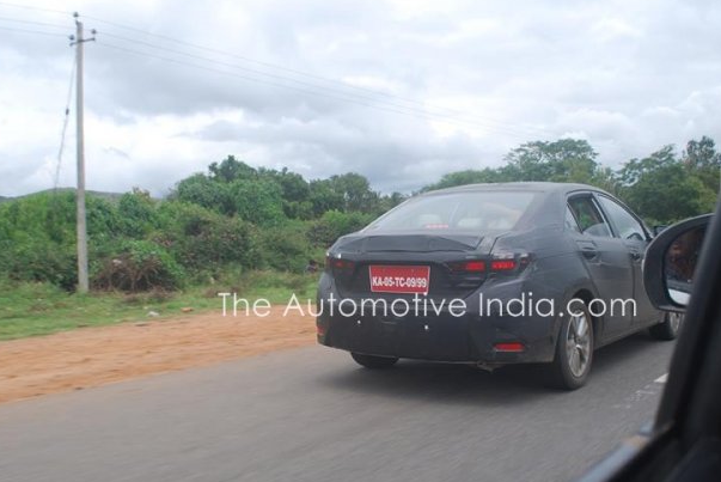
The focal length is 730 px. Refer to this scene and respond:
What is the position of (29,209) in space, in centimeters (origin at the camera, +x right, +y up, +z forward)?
(-987, 93, 2167)

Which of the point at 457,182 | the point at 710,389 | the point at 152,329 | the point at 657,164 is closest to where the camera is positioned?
the point at 710,389

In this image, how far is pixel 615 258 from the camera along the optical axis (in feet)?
21.2

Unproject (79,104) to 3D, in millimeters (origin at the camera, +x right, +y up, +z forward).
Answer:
(-6995, 3395, 18087)

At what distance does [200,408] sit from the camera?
5436 mm

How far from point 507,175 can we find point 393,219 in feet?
137

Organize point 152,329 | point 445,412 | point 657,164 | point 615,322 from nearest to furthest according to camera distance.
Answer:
point 445,412
point 615,322
point 152,329
point 657,164

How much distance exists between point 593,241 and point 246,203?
96.7 ft

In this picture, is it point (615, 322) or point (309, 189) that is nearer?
point (615, 322)

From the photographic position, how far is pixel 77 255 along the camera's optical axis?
18273mm

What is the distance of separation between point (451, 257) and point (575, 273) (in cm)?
113

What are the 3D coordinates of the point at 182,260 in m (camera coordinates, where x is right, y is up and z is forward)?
(-4.98, -0.53, 20.39)

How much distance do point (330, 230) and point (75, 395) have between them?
24598 mm

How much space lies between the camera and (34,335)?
33.0 feet

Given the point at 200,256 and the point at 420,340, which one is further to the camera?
the point at 200,256

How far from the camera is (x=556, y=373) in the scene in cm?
554

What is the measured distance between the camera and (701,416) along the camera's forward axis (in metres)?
1.50

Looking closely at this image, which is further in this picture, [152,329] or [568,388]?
[152,329]

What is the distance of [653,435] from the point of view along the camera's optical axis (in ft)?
5.00

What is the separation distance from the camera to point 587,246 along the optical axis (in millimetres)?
6017

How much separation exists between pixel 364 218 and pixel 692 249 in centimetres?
3276

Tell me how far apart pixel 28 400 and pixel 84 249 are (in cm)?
1203

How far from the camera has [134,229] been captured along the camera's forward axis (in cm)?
2347
